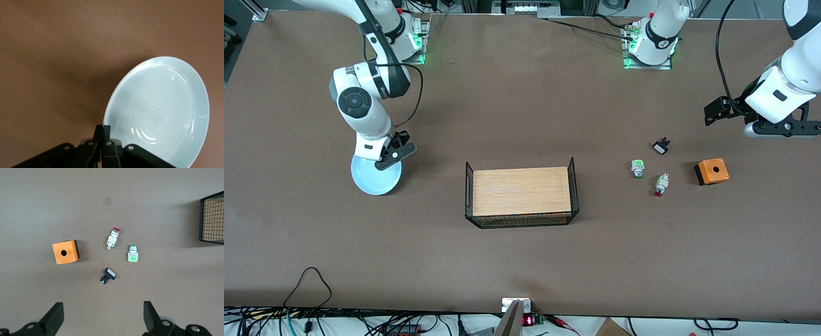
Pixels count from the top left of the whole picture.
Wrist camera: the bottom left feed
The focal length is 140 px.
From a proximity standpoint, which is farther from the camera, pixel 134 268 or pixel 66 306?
pixel 66 306

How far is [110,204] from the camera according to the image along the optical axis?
51.1cm

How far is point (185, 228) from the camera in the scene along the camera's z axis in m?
0.520

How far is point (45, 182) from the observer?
50.2 cm

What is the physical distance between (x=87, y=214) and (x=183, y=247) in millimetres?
395

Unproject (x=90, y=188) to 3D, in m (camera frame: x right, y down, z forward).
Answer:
(-0.083, -0.243, 0.501)

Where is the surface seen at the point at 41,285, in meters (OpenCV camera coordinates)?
(-0.307, 0.137, 0.580)

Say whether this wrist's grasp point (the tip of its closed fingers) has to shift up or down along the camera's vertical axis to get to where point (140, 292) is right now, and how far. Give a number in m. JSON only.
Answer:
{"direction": "down", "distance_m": 0.103}

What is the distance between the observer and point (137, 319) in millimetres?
599

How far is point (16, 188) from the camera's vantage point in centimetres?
50.8

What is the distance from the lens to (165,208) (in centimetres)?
50.8

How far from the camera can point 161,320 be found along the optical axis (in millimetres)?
112

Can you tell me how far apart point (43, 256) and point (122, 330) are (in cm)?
47.3

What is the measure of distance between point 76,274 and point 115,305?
216 millimetres

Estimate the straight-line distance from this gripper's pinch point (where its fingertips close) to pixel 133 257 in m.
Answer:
0.367

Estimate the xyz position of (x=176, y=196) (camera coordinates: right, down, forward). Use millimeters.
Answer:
(235, -211, 499)

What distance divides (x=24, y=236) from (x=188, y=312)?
76.0 cm

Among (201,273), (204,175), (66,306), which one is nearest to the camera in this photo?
(204,175)

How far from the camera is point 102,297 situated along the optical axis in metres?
0.582

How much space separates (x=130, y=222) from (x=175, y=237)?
18.5 centimetres

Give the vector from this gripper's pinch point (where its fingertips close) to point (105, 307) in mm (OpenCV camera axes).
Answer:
(-24, 174, 428)

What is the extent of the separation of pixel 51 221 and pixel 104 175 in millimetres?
264

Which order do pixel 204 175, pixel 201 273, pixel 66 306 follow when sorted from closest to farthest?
pixel 204 175 < pixel 201 273 < pixel 66 306

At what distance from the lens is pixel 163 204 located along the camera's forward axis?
0.506 meters

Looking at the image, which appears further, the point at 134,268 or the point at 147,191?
the point at 134,268

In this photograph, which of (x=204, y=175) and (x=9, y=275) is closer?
(x=204, y=175)

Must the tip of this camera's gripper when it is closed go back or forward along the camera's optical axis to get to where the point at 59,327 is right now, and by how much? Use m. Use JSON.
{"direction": "back", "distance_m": 0.025}
